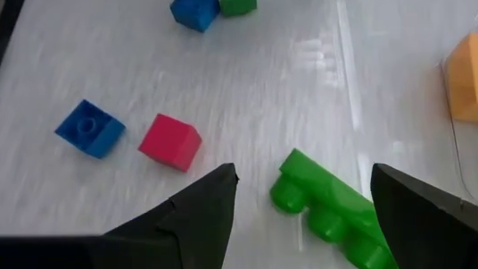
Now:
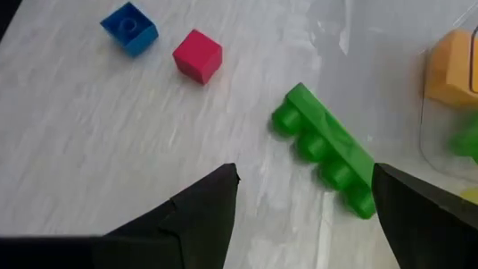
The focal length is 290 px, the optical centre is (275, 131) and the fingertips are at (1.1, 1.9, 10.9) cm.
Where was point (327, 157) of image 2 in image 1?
[348, 236]
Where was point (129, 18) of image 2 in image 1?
[87, 117]
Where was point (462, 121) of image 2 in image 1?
out of view
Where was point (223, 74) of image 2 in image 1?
[205, 151]
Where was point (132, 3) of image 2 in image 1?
[87, 100]
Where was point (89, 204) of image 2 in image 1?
out of view
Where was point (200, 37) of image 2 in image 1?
[166, 122]
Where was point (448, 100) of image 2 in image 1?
out of view
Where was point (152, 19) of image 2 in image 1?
[113, 112]
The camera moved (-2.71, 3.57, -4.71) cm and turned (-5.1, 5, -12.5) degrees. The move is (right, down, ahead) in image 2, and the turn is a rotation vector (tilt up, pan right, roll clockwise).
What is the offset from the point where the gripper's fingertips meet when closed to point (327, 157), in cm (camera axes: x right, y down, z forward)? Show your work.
Same point in image 1: (348, 236)
Lens distortion: small
Without the rotation = (348, 236) rotated by (5.1, -5, 12.5) degrees = (300, 216)
Shift in y = 216 − 157 = 59 px
Pixels from centre = 216 − 131 = 85 px
Depth = (focal length × move down − pixels from centre × move ahead) / shift = (290 × 3.57 − 85 × (-4.71)) / 59 = (1035.3 − (-400.35)) / 59 = 1435.65 / 59 = 24.3 cm
Right of the camera = (x − centre x) × depth / focal length = (327 − 275) × 24.3 / 290 = 4.4 cm
Down from the camera = (y − centre y) × depth / focal length = (157 − 131) × 24.3 / 290 = 2.2 cm
From the fingertips = (right, down, depth) − fingertips = (4.4, 2.2, 24.3) − (1.1, 1.9, 10.9) = (3.3, 0.3, 13.4) cm
Between the fingers? no
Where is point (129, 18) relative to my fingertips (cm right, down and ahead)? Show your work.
Same point in image 1: (87, 117)
Lens distortion: small
Without the rotation = (87, 117) rotated by (5.1, -5, 12.5) degrees = (57, 43)
Shift in x = 57 − 129 = -72 px
Pixels from centre = 57 − 275 = -218 px
Depth = (focal length × move right − pixels from centre × move ahead) / shift = (290 × (-2.71) − (-218) × (-4.71)) / (-72) = (-785.9 − 1026.78) / (-72) = -1812.68 / (-72) = 25.2 cm
Right of the camera = (x − centre x) × depth / focal length = (129 − 275) × 25.2 / 290 = -12.7 cm
Down from the camera = (y − centre y) × depth / focal length = (18 − 131) × 25.2 / 290 = -9.8 cm
From the fingertips = (right, down, depth) − fingertips = (-12.7, -9.8, 25.2) − (1.1, 1.9, 10.9) = (-13.8, -11.7, 14.3) cm
Between the fingers? no
